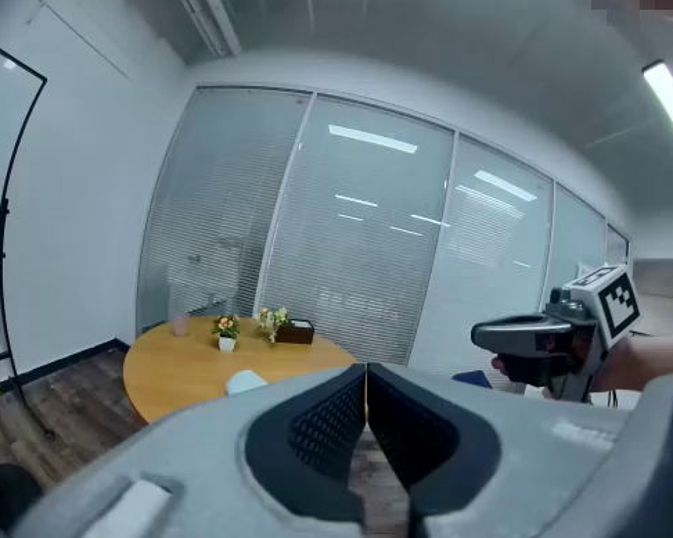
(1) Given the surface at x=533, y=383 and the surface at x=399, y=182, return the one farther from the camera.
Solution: The surface at x=399, y=182
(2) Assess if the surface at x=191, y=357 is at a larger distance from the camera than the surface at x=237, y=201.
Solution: No
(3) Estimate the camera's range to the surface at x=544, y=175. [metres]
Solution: About 1.36 m
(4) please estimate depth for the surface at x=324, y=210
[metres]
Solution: About 1.43 m
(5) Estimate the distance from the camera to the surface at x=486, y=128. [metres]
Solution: About 1.37 m
